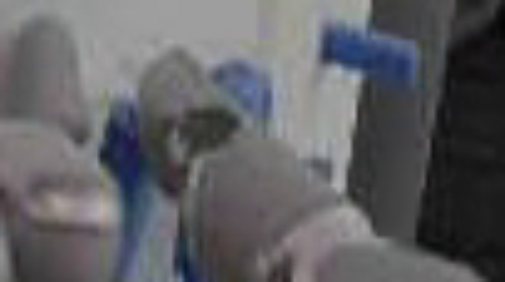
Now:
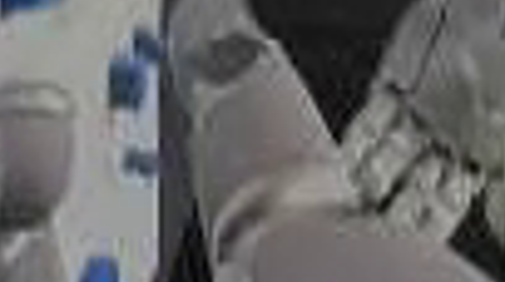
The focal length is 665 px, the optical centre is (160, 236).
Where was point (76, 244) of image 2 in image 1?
out of view
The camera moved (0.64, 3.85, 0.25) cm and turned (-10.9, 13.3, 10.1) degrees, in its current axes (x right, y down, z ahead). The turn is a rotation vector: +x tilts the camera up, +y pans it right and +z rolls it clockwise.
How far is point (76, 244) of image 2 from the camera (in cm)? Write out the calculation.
Same point in image 1: out of view, so can't triangulate
Depth ≈ 34.9 cm
